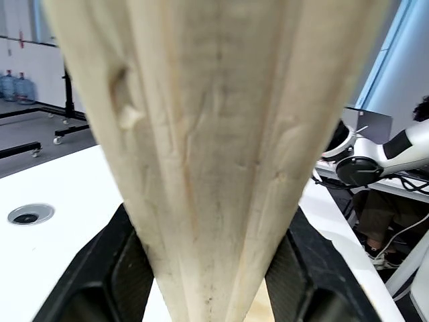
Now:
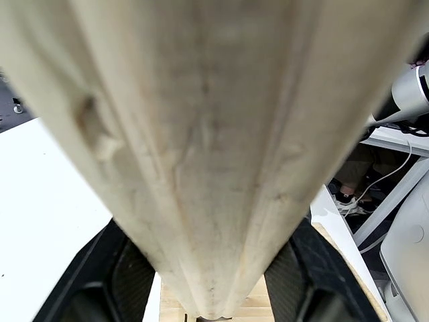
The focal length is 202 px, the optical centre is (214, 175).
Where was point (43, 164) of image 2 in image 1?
[102, 189]
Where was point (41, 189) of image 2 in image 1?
[100, 209]
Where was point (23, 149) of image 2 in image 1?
[85, 176]
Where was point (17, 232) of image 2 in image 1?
[80, 242]
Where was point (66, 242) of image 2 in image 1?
hidden
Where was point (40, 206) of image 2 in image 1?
[99, 223]
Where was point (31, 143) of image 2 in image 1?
[92, 172]
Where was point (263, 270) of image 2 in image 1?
on the gripper
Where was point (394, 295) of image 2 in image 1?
out of view
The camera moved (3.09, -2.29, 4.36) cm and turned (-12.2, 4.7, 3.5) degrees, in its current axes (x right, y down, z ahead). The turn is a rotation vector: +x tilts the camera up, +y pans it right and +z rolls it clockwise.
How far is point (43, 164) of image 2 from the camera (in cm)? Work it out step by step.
Same point in image 1: (102, 189)
Lens distortion: small
Corrected for the turn = (102, 189) rotated by (12.2, -4.7, -3.5) degrees = (78, 153)
Shift in x = 78 - 43 = 35 px
Pixels from centre = 78 - 214 = -136 px
Depth = (focal length * move right - pixels from centre * move ahead) / shift = (202 * 3.09 - (-136) * 4.36) / 35 = (624.18 - (-592.96)) / 35 = 1217.14 / 35 = 34.8 cm
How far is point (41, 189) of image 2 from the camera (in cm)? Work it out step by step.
Same point in image 1: (100, 209)
Lens distortion: small
Corrected for the turn = (100, 209) rotated by (12.2, -4.7, -3.5) degrees = (80, 174)
Shift in x = 80 - 41 = 39 px
Pixels from centre = 80 - 214 = -134 px
Depth = (focal length * move right - pixels from centre * move ahead) / shift = (202 * 3.09 - (-134) * 4.36) / 39 = (624.18 - (-584.24)) / 39 = 1208.42 / 39 = 31.0 cm
